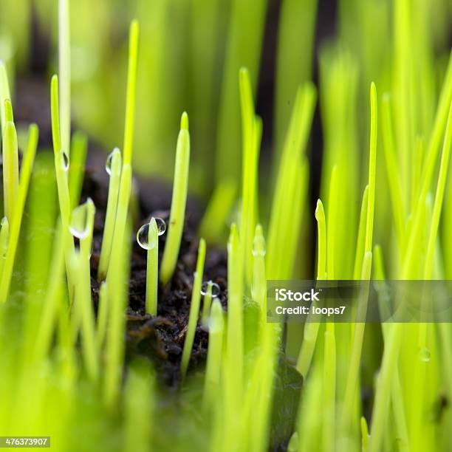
The physical length of the green grass blade at (176,203) comes to roughly 1.9 centimeters.
The grass sprout at (249,169) appears at a camera distance of 10.7 centimeters.
A ruler laid along the young seedling at (364,269) would read about 4.0 centimeters.
The scene depth at the young seedling at (364,269) is 10.5 centimeters.
The vector from the water droplet at (80,222) to the grass sprout at (249,169) has a length of 2.0 centimeters.
The object referred to as the grass sprout at (249,169) is roughly 2.5 centimeters long.
